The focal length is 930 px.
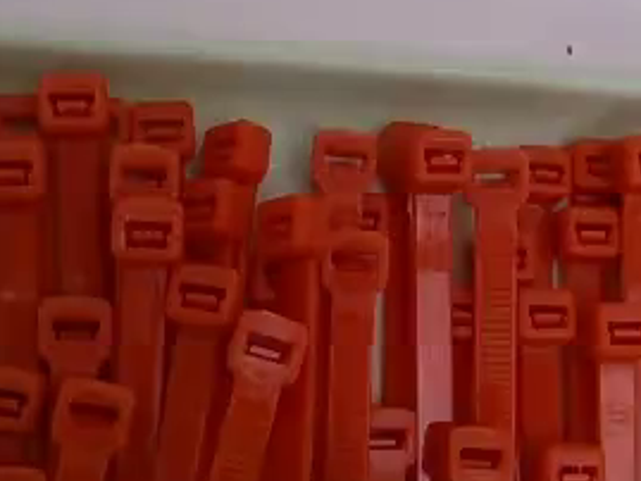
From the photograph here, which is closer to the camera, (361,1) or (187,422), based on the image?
(187,422)

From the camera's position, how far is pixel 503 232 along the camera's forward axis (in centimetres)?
13.5

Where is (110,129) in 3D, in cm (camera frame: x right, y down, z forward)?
(-2.9, -1.5, 12.9)

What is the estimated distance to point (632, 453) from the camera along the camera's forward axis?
0.437 feet

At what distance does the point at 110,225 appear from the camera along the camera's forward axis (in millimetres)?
126

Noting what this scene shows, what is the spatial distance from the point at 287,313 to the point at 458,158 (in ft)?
0.109

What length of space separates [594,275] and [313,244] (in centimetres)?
4.5

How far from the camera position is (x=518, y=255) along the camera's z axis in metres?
0.139

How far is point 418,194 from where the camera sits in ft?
0.440

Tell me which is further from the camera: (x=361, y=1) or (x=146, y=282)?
(x=361, y=1)

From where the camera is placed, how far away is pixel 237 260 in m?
0.126

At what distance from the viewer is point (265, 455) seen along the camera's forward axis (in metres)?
0.120

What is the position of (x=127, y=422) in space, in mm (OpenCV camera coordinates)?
(-24, 23, 116)

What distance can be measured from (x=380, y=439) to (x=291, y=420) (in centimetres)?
1.4

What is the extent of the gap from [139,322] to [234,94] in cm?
3.7

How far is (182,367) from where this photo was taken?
12.1 centimetres

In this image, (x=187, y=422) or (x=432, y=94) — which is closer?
(x=187, y=422)

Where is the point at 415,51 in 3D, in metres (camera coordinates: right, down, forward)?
(0.015, -0.030, 0.150)

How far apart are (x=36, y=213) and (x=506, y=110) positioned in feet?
0.230

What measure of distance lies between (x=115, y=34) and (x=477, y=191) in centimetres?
5.6

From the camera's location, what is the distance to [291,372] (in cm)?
12.0
